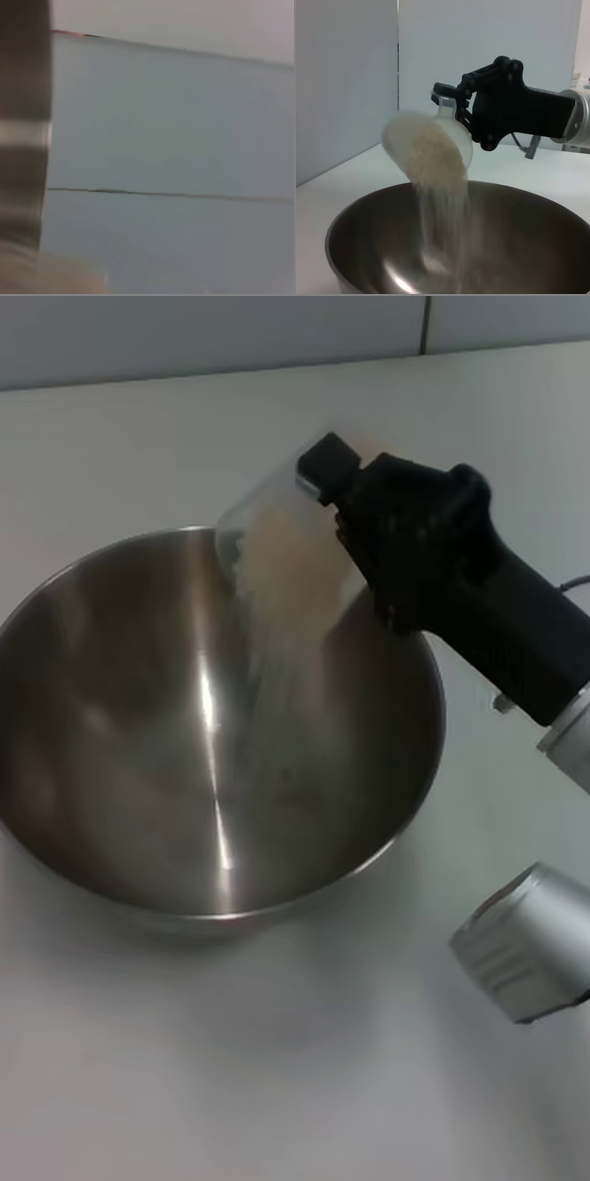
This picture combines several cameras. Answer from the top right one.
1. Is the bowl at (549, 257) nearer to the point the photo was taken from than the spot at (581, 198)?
yes
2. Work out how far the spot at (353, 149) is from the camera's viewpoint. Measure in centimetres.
About 75.3 cm.
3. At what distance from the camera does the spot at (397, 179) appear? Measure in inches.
25.7 in from the camera.
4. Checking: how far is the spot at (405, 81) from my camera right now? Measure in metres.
0.898 m, roughly.
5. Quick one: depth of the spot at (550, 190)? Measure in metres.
Roughly 0.623 m from the viewpoint.
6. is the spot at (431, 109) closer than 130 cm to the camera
yes
